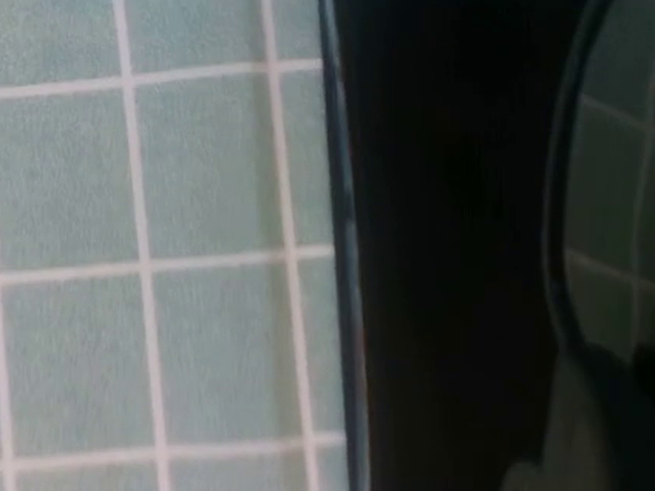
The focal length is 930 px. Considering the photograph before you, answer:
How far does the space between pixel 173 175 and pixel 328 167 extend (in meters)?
0.043

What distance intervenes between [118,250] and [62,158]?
0.098 feet

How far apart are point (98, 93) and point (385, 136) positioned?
0.284 feet

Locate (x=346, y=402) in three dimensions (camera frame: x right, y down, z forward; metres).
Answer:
(0.005, 0.042, 0.249)

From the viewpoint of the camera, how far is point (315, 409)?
25.3cm

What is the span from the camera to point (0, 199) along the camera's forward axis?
253 millimetres

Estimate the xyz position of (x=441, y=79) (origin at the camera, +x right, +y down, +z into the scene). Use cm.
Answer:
(2.6, -3.8, 21.8)

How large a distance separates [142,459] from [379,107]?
0.114m

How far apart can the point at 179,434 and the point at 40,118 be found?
0.310 feet

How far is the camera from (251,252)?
254 millimetres

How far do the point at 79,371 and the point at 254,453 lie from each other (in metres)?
0.052

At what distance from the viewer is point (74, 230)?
0.832 feet

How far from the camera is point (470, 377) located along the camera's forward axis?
0.713ft

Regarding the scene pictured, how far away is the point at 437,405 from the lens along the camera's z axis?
21.7 cm

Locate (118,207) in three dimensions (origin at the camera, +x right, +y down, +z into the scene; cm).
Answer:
(-5.7, -1.0, 25.4)

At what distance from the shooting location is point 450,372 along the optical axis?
0.714 feet

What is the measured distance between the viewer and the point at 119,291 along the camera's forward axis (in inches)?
9.97

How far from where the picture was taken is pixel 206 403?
0.253 metres
